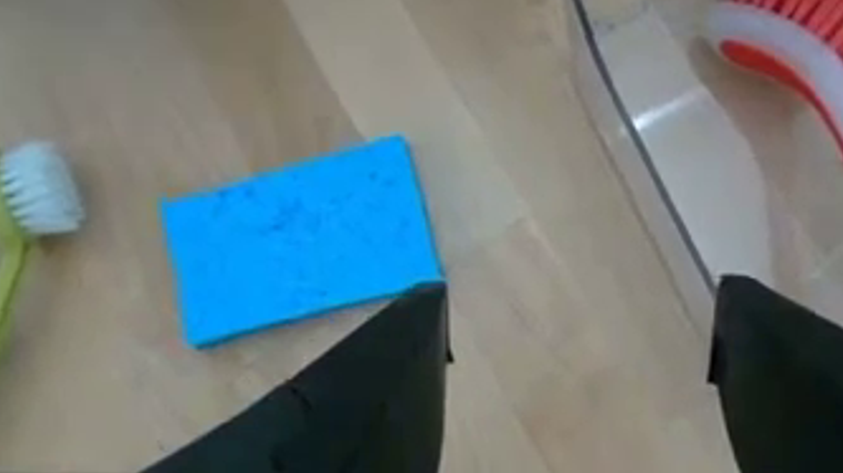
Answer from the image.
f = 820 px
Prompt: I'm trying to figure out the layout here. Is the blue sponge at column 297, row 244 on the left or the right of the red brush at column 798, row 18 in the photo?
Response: Left.

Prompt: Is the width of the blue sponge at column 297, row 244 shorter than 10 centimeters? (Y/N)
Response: Y.

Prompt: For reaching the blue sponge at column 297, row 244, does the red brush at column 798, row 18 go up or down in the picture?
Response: Down.

